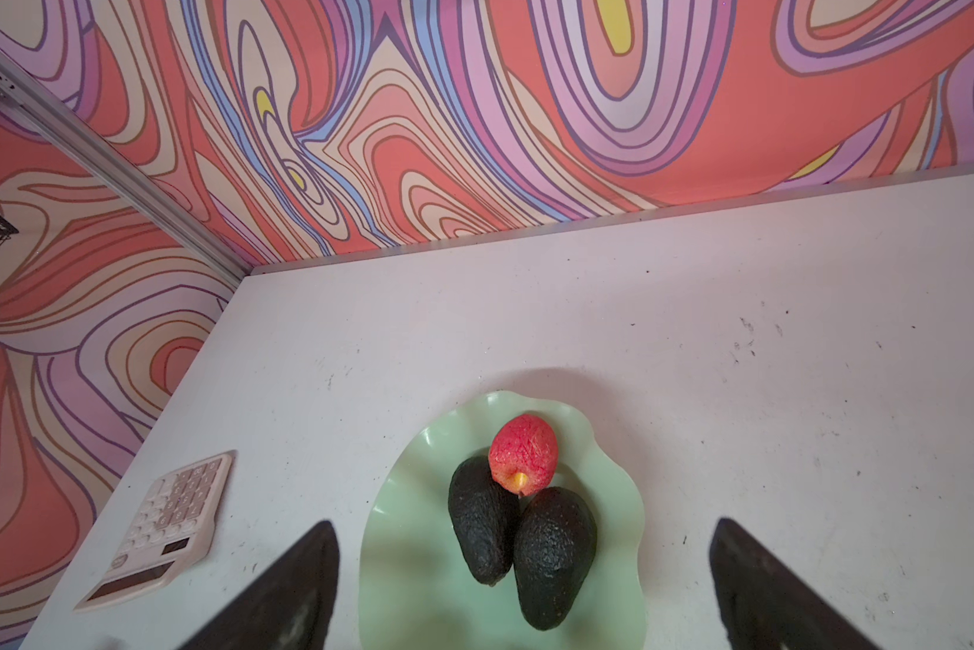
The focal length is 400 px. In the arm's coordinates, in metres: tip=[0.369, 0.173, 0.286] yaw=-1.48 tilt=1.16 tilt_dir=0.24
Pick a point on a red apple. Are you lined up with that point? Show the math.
Red apple: at (523, 453)
Spot straight below the gripper: (620, 607)
Offset right in the image ≈ -0.056 m
Offset up in the image ≈ 0.091 m
Image right, in the arm's axes = (cos(yaw), sin(yaw)) = (cos(-1.48), sin(-1.48)) = (0.091, -0.996)
Image up, in the arm's axes = (-sin(yaw), cos(yaw)) = (0.996, 0.091)
Move = offset right × image right + offset up × image up = -0.056 × (0.091, -0.996) + 0.091 × (0.996, 0.091) = (0.086, 0.064) m
New position = tip + move = (0.369, 0.173) + (0.086, 0.064) = (0.455, 0.237) m
Length of the move = √(0.086² + 0.064²) = 0.107 m
Lined up (within 0.02 m)? 0.107 ≥ 0.02, so no
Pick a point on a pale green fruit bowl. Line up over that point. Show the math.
Pale green fruit bowl: at (404, 581)
Spot straight below the gripper: (620, 607)
Offset right in the image ≈ -0.175 m
Offset up in the image ≈ 0.021 m
Image right, in the arm's axes = (cos(yaw), sin(yaw)) = (cos(-1.48), sin(-1.48)) = (0.091, -0.996)
Image up, in the arm's axes = (-sin(yaw), cos(yaw)) = (0.996, 0.091)
Move = offset right × image right + offset up × image up = -0.175 × (0.091, -0.996) + 0.021 × (0.996, 0.091) = (0.005, 0.176) m
New position = tip + move = (0.369, 0.173) + (0.005, 0.176) = (0.374, 0.349) m
Length of the move = √(0.005² + 0.176²) = 0.176 m
Lined up already (within 0.02 m)? 0.176 ≥ 0.02, so no
